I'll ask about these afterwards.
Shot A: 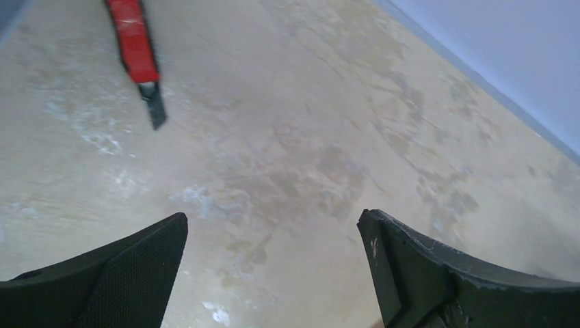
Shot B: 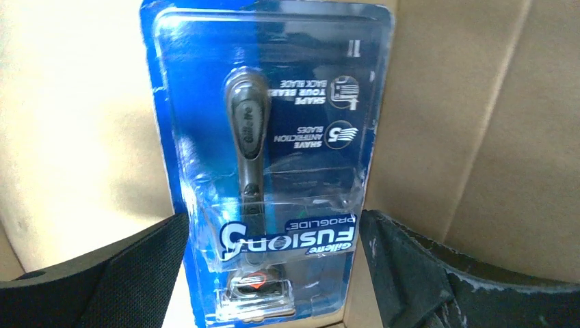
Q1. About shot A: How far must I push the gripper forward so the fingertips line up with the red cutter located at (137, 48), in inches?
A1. 7.6 in.

